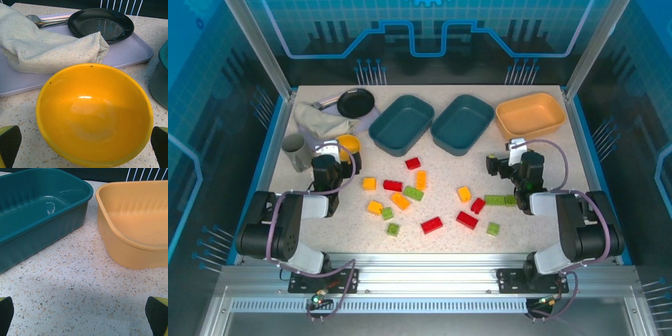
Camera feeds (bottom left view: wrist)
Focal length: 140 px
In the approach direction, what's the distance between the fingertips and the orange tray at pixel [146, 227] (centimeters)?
Approx. 19.1 cm
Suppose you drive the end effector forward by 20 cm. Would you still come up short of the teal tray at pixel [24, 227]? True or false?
False
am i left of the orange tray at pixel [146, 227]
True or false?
True
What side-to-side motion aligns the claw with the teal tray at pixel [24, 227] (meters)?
Left 0.065 m
